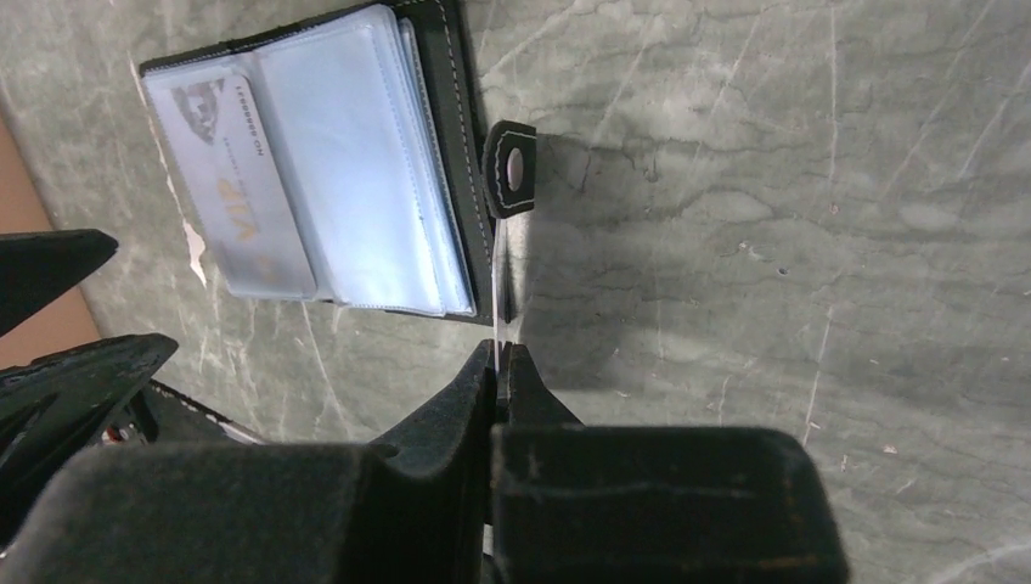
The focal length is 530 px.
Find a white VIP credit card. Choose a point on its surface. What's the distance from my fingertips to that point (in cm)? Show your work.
Where the fingertips would meet: at (504, 356), depth ~ 14.9 cm
White VIP credit card: at (202, 100), depth ~ 19.6 cm
Forward = object depth - fingertip depth = 19.6 - 14.9 = 4.7 cm
Right of the fingertips ~ -11.5 cm
Down from the fingertips ~ -8.9 cm
Straight-line distance = sqrt(forward**2 + right**2 + down**2) = sqrt(4.7**2 + (-11.5)**2 + (-8.9)**2) = 15.3 cm
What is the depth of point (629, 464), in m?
0.03
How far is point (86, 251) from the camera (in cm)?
20.6
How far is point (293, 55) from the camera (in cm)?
16.8
